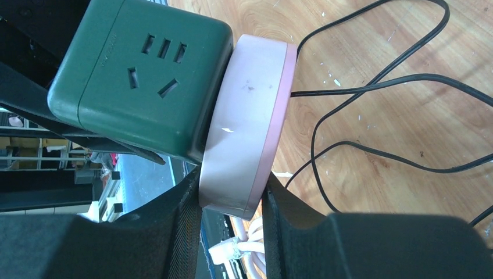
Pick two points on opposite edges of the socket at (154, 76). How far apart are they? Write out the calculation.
True size: about 5.7 cm
Edge pixels: (67, 52), (217, 94)
Apparent size = sqrt((217 - 67)^2 + (94 - 52)^2) = 156 px
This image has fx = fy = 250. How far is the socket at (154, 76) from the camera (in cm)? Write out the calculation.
Depth = focal length * true size / apparent size = 250 * 5.7 / 156 = 9.1 cm
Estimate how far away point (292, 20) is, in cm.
26.5
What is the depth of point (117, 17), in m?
0.09
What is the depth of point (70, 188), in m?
4.25
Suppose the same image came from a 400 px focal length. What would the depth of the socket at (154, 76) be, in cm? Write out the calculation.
Depth = focal length * true size / apparent size = 400 * 5.7 / 156 = 14.6 cm
